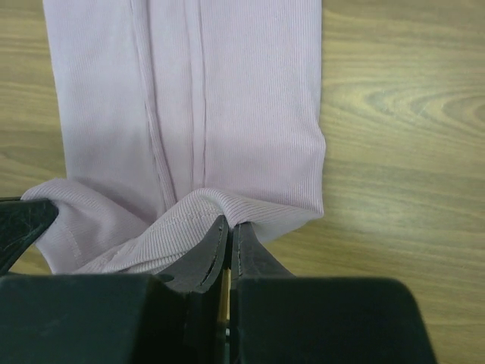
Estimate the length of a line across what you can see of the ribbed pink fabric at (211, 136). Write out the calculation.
Actual size ~ 20.1 cm
Opposite edges: (63, 136), (322, 136)
Apparent size = 322 - 63 = 259 px
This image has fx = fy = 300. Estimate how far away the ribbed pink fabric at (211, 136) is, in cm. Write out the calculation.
Depth = focal length * actual size / apparent size = 300 * 20.1 / 259 = 23.3 cm
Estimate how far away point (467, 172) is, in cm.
20.1
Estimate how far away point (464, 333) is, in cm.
21.9
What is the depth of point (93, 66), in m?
0.222
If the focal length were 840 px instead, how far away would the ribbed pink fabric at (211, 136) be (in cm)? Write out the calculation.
Depth = focal length * actual size / apparent size = 840 * 20.1 / 259 = 65.2 cm
